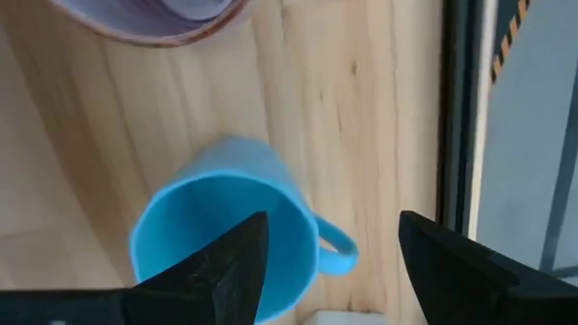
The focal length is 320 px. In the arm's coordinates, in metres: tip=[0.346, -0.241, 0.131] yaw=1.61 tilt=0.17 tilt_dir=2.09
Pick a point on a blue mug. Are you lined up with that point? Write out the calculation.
Blue mug: pixel (206, 213)
Where the gripper would land: (296, 143)
Gap right in the image: about -0.068 m
Gap up in the image: about -0.049 m
Image right, in the arm's axes = (cos(yaw), sin(yaw)) = (cos(1.61), sin(1.61)) = (-0.039, 0.999)
Image up, in the arm's axes = (-sin(yaw), cos(yaw)) = (-0.999, -0.039)
Move = gap right * image right + gap up * image up = -0.068 * (-0.039, 0.999) + (-0.049) * (-0.999, -0.039) = (0.052, -0.066) m
Target = tip + move = (0.346, -0.241) + (0.052, -0.066) = (0.398, -0.307) m
Distance to move = sqrt(0.052^2 + (-0.066)^2) = 0.084 m
Lined up (within 0.02 m)? 0.084 >= 0.02, so no
